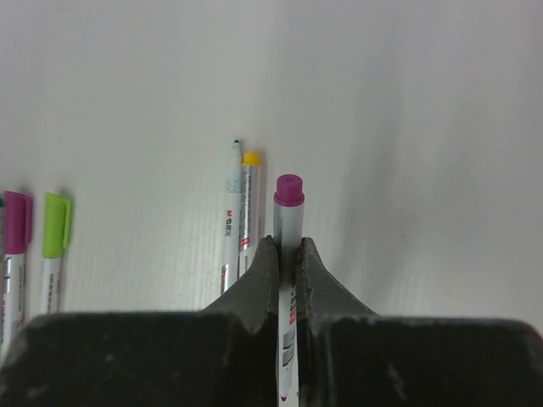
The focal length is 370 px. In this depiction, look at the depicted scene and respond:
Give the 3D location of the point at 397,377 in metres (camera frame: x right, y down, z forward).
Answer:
(0.011, 0.015, 0.030)

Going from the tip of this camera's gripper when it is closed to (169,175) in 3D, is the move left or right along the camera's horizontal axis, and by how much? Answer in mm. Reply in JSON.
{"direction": "left", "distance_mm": 71}

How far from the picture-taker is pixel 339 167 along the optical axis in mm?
209

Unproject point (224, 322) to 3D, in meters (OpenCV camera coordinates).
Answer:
(-0.004, 0.011, 0.035)

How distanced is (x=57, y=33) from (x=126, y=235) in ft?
0.46

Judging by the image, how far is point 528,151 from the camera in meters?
0.19

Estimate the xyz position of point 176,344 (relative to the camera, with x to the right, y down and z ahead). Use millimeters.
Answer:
(-8, 13, 33)

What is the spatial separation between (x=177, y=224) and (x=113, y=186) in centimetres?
5.1

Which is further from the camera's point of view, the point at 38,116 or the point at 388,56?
the point at 38,116

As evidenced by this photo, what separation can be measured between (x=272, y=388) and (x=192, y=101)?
19.7 centimetres

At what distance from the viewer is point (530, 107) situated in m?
0.18

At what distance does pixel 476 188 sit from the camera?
19.2 centimetres

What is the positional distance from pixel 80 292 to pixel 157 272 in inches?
2.30

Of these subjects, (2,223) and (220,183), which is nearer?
(220,183)

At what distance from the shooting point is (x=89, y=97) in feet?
0.80

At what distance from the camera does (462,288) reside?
0.639 feet

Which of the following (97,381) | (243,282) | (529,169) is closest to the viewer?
(97,381)

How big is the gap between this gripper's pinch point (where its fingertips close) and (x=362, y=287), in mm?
80

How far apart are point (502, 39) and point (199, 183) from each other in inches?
7.39

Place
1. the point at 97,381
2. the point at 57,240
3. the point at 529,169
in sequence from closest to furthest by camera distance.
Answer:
the point at 97,381 → the point at 529,169 → the point at 57,240

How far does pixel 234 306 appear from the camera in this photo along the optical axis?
0.08 meters

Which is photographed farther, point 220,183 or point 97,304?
point 97,304

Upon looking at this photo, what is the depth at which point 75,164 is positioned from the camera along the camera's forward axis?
0.25 m

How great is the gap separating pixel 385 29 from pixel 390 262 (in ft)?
0.43

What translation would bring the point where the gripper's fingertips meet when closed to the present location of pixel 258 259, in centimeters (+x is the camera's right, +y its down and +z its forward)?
(-1.1, 0.1, -3.3)

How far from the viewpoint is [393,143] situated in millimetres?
201

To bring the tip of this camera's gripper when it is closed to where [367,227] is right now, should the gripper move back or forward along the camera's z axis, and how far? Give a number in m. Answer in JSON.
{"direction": "forward", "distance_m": 0.057}
